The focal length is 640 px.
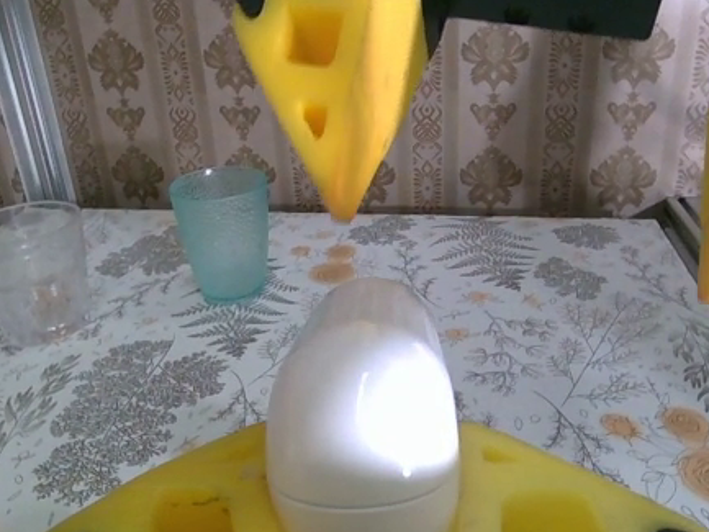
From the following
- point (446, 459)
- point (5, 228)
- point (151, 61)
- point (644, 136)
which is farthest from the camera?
point (151, 61)

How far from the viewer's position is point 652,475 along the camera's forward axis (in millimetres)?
345

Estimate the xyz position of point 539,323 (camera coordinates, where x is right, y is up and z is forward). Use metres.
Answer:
(0.139, -0.043, 0.481)

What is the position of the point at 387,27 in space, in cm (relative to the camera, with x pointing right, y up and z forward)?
(0.6, 4.4, 11.5)

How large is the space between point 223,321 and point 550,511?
1.492 ft

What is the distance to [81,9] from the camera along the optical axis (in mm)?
693

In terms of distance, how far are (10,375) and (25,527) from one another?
15.2 centimetres

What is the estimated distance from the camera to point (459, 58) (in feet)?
2.124

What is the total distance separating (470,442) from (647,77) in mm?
647

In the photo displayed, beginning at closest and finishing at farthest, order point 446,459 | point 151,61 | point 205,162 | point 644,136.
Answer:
1. point 446,459
2. point 644,136
3. point 151,61
4. point 205,162

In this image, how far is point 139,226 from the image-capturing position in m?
0.690

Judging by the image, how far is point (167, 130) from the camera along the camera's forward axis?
744 millimetres

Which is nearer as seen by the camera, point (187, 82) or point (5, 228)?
point (5, 228)

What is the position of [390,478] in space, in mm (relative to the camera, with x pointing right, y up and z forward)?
(3, -20, 63)

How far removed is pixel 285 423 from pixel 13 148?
2.634 feet

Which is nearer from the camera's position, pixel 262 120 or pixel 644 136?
pixel 644 136

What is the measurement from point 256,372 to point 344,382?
0.390m

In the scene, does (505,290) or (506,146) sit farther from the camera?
(506,146)

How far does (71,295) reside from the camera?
50.0 centimetres

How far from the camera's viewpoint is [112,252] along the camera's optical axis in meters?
0.633

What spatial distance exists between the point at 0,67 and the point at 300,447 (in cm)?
79.2

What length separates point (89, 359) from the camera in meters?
0.472

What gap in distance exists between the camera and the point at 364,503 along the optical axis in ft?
0.205
